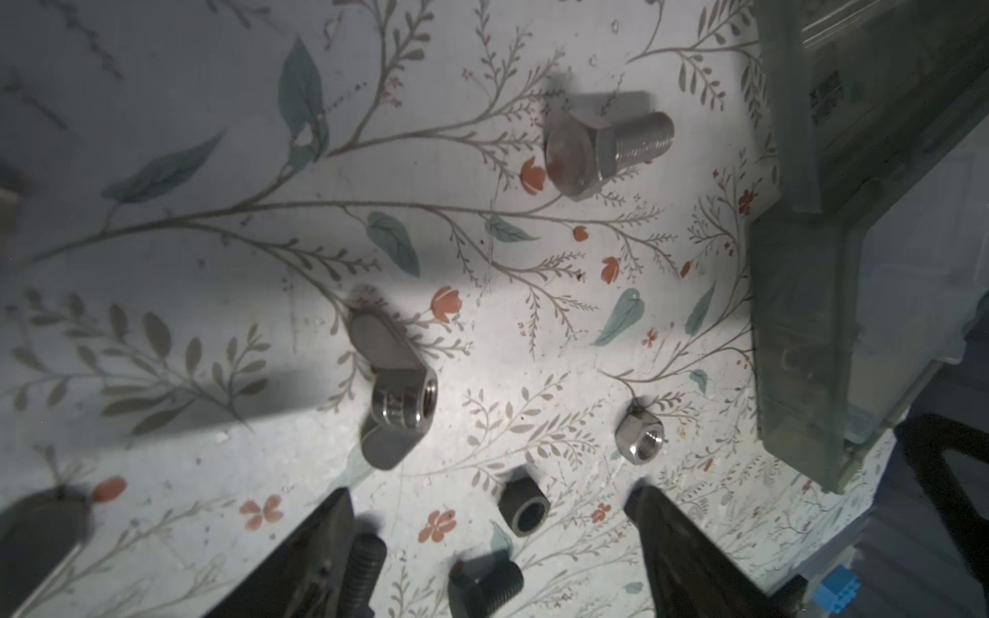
Query: Suppose the silver screw near (604, 147) stays put and the silver wing nut near (393, 385) gets nudged toward it. Seen from the camera, does the silver wing nut near (393, 385) slide right or left?
Result: right
Query: If a line-scan sensor read this frame column by column starting from the left edge, which would it capture first, the silver screw near (604, 147) or the silver wing nut near (393, 385)?
Result: the silver wing nut
Query: Suppose a laser rangefinder on the camera measures both. Which reflection returns later, the silver wing nut near (393, 385) or the black screw near (492, 583)?
Result: the black screw
Query: With y measured downward from the top of the image, whose center has the higher y number, the black screw near (492, 583) or the silver screw near (604, 147)?
Result: the black screw
